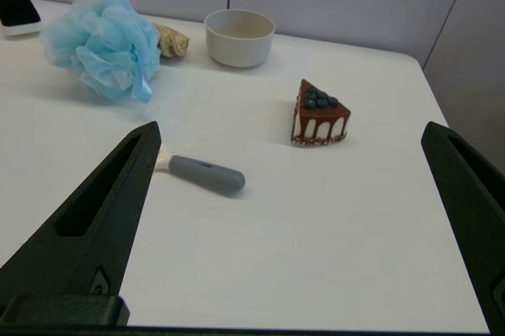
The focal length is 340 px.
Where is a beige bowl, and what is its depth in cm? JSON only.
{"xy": [239, 29], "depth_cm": 61.8}
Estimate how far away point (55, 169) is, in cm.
38.4
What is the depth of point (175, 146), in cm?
43.1
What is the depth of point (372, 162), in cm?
44.5
